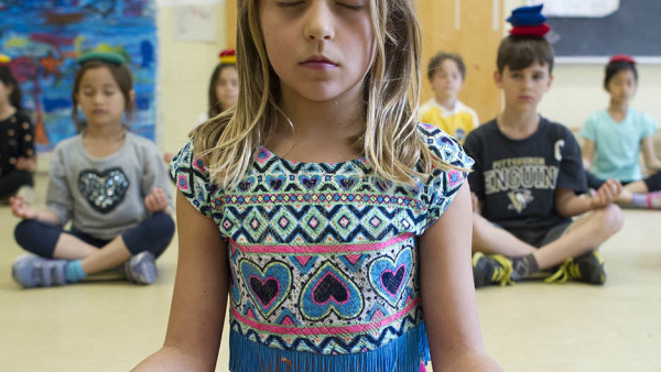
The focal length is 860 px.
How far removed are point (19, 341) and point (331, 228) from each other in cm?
121

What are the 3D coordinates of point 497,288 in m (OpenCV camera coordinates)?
(0.46, 0.29, 2.43)

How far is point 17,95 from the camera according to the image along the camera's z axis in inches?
183

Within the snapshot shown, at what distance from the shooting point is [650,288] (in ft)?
7.90

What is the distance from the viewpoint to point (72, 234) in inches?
103

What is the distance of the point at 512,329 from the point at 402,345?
43.1 inches

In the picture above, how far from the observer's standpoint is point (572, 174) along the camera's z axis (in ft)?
8.72

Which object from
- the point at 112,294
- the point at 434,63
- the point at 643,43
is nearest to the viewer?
the point at 112,294

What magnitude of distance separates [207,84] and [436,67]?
6.63ft

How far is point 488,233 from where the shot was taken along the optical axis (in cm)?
250

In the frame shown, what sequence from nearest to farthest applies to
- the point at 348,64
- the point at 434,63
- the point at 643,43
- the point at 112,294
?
the point at 348,64 < the point at 112,294 < the point at 434,63 < the point at 643,43

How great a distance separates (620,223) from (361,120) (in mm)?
1767

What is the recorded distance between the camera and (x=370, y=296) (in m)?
0.91

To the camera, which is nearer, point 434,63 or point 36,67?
point 434,63

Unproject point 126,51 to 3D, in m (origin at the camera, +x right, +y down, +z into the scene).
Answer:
(-1.31, -0.87, 5.50)

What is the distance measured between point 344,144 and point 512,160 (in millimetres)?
1738

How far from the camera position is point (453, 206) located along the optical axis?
94 centimetres

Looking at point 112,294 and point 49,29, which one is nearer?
point 112,294

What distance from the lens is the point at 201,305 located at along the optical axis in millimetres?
953

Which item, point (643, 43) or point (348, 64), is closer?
point (348, 64)

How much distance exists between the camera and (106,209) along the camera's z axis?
8.67 ft

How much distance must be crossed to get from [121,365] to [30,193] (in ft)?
9.67

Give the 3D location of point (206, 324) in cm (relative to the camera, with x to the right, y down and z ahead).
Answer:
(-14, 15, 96)
